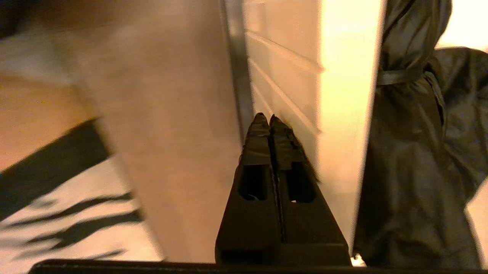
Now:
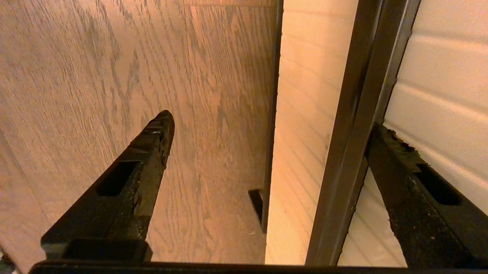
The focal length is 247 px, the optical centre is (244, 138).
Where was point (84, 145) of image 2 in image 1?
[193, 120]
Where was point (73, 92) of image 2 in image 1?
[188, 80]
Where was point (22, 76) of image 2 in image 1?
[158, 71]
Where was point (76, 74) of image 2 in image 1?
[190, 67]
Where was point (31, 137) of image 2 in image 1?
[160, 115]
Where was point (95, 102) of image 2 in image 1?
[201, 86]
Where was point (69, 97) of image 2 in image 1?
[185, 84]
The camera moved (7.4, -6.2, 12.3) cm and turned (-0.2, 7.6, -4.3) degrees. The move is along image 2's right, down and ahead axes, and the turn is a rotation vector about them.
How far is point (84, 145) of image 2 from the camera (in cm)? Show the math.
Same point in image 1: (193, 120)
Lens distortion: small
Without the rotation = (193, 120) rotated by (0.2, -7.6, 4.3) degrees = (159, 113)
Disparity in x = 159 - 84 = 75 px
Pixels from centre = 159 - 244 = -85 px
Depth = (focal length * move right - pixels from centre * move ahead) / disparity = (247 * 7.4 - (-85) * 12.3) / 75 = (1827.8 - (-1045.5)) / 75 = 2873.3 / 75 = 38.3 cm
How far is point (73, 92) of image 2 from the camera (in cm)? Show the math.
Same point in image 1: (188, 80)
Lens distortion: small
Without the rotation = (188, 80) rotated by (0.2, -7.6, 4.3) degrees = (157, 71)
Disparity in x = 157 - 73 = 84 px
Pixels from centre = 157 - 244 = -87 px
Depth = (focal length * move right - pixels from centre * move ahead) / disparity = (247 * 7.4 - (-87) * 12.3) / 84 = (1827.8 - (-1070.1)) / 84 = 2897.9 / 84 = 34.5 cm
